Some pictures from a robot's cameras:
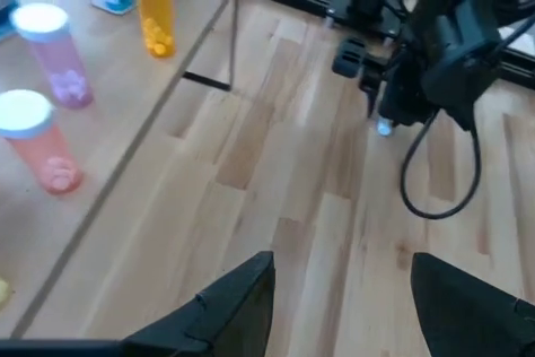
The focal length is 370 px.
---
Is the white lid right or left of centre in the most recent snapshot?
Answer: left
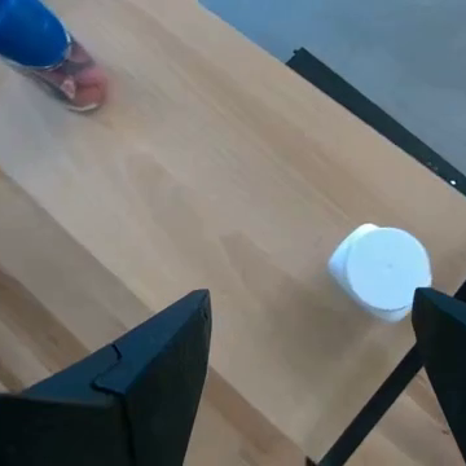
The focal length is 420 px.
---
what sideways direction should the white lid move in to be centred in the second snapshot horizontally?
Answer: left
